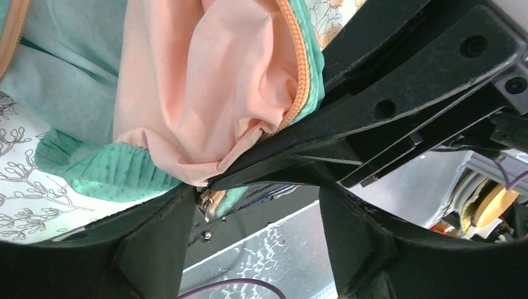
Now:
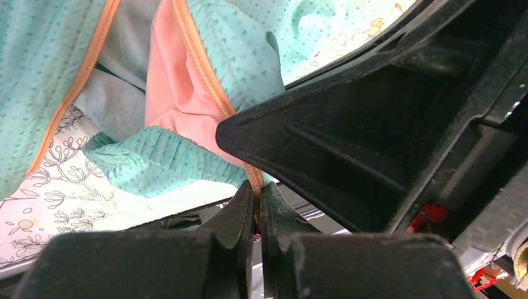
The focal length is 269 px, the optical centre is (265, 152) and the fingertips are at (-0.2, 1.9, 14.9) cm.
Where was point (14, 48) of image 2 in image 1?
out of view
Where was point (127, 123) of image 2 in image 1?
[72, 108]
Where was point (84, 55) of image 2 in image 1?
[3, 28]
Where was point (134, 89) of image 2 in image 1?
[75, 69]
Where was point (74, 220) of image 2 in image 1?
[21, 222]
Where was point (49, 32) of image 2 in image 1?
out of view
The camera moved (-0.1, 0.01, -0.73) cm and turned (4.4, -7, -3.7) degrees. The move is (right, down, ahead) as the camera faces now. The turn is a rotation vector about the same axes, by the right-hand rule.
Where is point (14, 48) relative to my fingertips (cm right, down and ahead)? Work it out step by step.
In image 1: out of view, so can't triangulate
Depth ≈ 14.6 cm
Right of the camera ≈ -13.8 cm
Down from the camera ≈ -5.7 cm
From the fingertips = (right, down, depth) - fingertips = (-13.8, -5.7, 14.6) - (-0.2, 1.9, 14.9) = (-13.6, -7.6, -0.3) cm
Between the fingers? no
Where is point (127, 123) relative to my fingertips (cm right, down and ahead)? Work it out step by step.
In image 1: (72, 108)
Lens distortion: small
Without the rotation = (72, 108) rotated by (-4.4, 7, 3.7) degrees = (122, 121)
Disparity in x = 122 - 127 = -5 px, too small to triangulate
Depth ≈ 19.2 cm
Right of the camera ≈ -10.0 cm
Down from the camera ≈ -2.1 cm
From the fingertips = (right, down, depth) - fingertips = (-10.0, -2.1, 19.2) - (-0.2, 1.9, 14.9) = (-9.8, -4.0, 4.3) cm
Between the fingers? no
